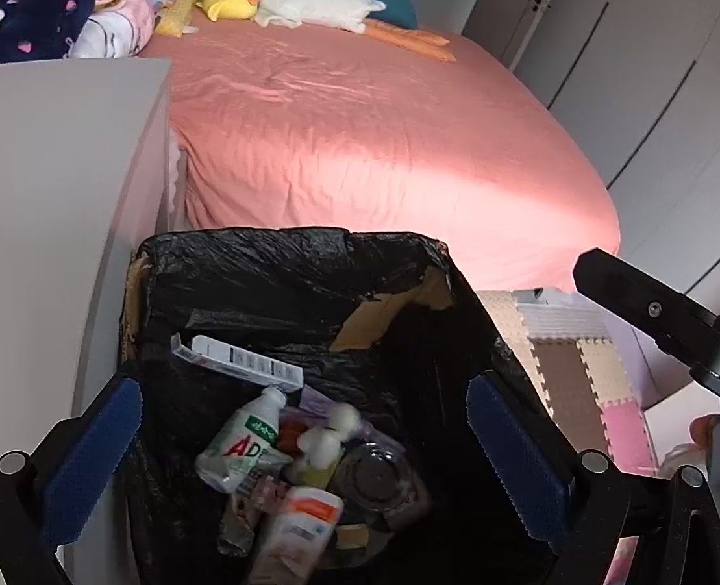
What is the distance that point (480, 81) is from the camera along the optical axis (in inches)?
56.87

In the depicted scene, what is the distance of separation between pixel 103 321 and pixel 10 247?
7.9 cm

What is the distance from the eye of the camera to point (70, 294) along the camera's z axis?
0.565 feet

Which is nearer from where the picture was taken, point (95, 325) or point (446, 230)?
point (95, 325)

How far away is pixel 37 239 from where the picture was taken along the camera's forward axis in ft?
0.59

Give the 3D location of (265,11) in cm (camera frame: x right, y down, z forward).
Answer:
(-31.6, -103.4, 117.6)

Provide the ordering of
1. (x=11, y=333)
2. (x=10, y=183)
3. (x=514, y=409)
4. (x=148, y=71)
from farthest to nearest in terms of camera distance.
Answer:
(x=148, y=71)
(x=10, y=183)
(x=11, y=333)
(x=514, y=409)

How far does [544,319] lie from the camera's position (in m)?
1.47

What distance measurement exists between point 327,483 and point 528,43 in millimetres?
2897

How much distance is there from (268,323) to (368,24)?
4.891ft

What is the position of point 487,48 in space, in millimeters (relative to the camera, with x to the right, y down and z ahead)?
(1018, -1794, 2492)

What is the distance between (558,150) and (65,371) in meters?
1.54

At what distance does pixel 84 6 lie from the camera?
1.199ft

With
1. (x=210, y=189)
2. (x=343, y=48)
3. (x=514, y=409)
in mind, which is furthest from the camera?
(x=343, y=48)

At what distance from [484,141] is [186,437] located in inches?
42.95

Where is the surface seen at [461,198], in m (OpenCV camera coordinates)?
(0.265, -0.236, 0.983)

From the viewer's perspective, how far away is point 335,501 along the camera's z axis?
0.37 m

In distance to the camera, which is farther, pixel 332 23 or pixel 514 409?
pixel 332 23

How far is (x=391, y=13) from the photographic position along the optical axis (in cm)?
146.8

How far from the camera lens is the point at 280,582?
0.33 meters

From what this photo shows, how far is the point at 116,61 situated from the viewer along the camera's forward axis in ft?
1.01

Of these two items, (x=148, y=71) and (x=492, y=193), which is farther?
(x=492, y=193)

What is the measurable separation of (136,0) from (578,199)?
1.38 m
